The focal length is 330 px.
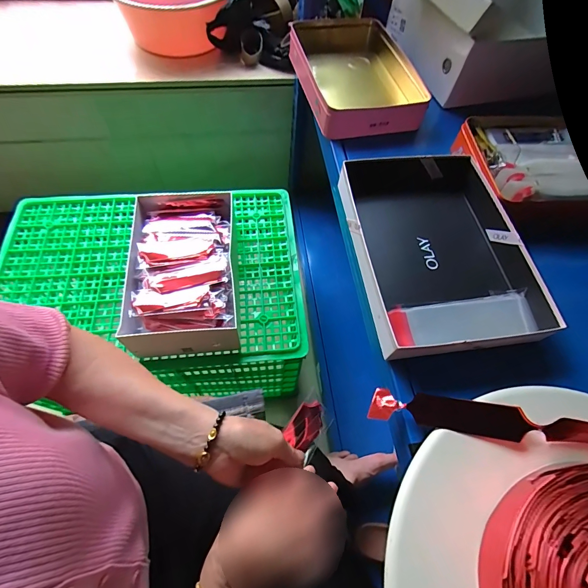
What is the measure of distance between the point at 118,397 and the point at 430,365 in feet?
1.244

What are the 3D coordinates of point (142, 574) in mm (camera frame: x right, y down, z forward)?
(-135, 251, 299)

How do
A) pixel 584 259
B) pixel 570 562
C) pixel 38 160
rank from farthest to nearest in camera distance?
1. pixel 38 160
2. pixel 584 259
3. pixel 570 562

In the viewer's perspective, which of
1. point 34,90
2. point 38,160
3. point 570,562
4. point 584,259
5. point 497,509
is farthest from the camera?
point 38,160

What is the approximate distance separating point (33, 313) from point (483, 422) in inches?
18.53

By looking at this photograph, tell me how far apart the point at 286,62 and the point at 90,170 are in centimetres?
78.3

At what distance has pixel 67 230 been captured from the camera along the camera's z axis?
31.27 inches

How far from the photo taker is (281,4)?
911 millimetres

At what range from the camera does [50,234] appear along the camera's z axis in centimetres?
78.8

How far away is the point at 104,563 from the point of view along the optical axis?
9.78 inches

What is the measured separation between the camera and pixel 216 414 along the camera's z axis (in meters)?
0.334

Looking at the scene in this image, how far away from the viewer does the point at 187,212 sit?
28.18 inches

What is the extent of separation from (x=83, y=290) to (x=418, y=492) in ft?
2.391

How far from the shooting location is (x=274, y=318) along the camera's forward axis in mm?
710

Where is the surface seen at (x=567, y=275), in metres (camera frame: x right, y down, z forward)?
(0.426, -0.029, 0.522)

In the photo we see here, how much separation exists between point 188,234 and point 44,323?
39.0 centimetres

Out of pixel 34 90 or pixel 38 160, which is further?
pixel 38 160

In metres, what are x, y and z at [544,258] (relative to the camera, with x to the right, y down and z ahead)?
(0.392, -0.055, 0.525)

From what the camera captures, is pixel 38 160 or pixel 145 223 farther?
pixel 38 160

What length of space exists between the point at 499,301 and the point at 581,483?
22.2 centimetres

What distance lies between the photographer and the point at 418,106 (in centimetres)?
59.6

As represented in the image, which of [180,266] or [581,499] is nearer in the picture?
[581,499]

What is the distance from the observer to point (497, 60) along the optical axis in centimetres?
62.0
